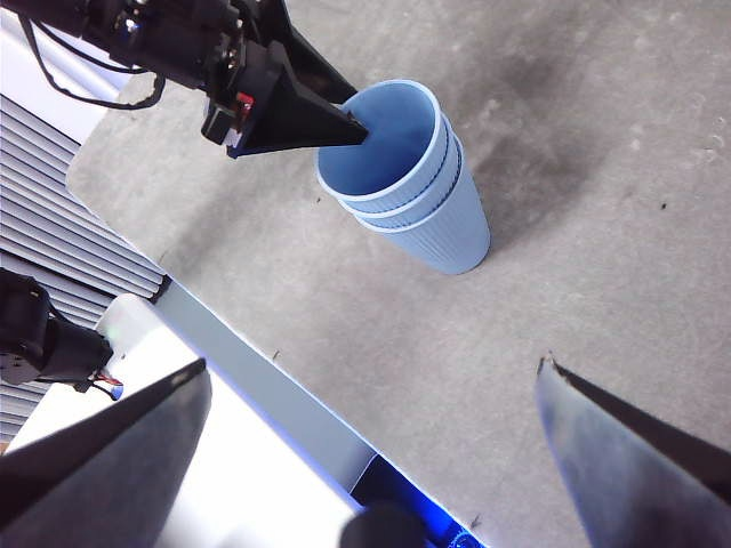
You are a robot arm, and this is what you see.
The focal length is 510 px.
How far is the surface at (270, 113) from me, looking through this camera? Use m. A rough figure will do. approximately 0.29 m
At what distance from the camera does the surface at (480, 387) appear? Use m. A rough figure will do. approximately 0.37 m
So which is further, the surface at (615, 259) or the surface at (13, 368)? the surface at (13, 368)
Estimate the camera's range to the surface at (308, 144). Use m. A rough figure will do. approximately 0.31 m
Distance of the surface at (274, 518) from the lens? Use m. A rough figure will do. approximately 0.41 m
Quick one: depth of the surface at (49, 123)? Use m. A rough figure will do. approximately 1.31 m
